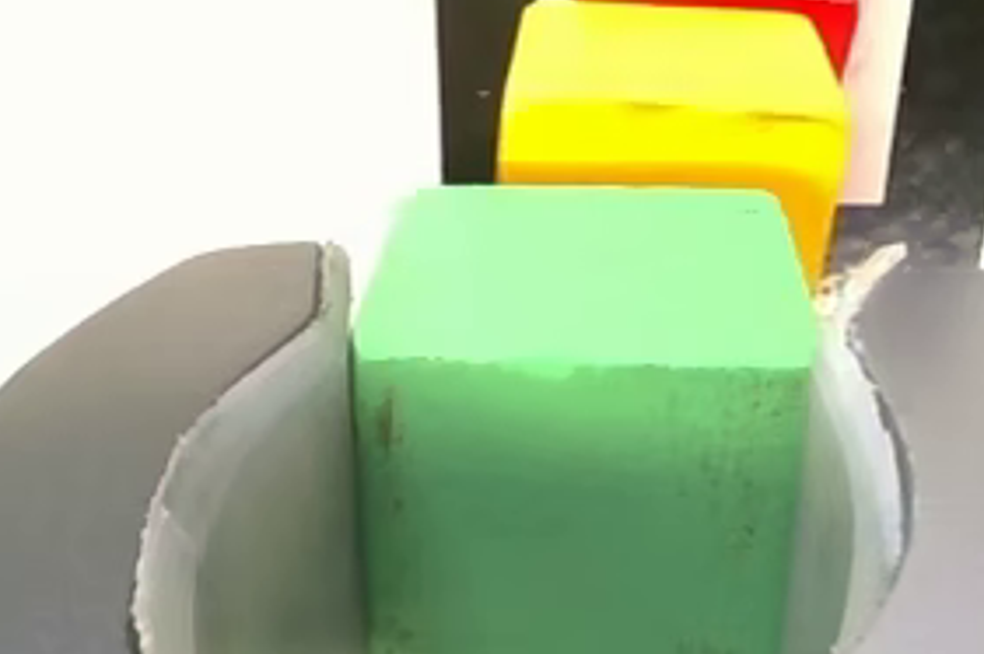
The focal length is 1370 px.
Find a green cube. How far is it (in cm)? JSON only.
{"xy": [565, 596], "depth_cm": 10.9}
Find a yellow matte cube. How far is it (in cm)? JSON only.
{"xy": [628, 96], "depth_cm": 16.2}
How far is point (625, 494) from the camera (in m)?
0.10
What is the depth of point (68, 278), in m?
0.28
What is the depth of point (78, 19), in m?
0.25
